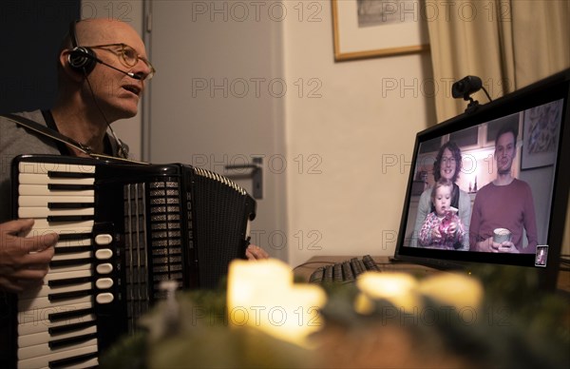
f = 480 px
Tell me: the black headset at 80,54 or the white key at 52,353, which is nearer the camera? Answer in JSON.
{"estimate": "white key"}
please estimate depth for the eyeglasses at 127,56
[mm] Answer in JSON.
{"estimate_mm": 1127}
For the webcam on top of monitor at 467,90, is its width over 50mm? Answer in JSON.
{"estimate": true}
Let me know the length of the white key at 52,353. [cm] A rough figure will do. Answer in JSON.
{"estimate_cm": 12}
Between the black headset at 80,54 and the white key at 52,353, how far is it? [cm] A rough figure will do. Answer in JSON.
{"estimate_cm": 62}
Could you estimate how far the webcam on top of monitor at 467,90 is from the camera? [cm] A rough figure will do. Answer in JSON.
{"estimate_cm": 100}
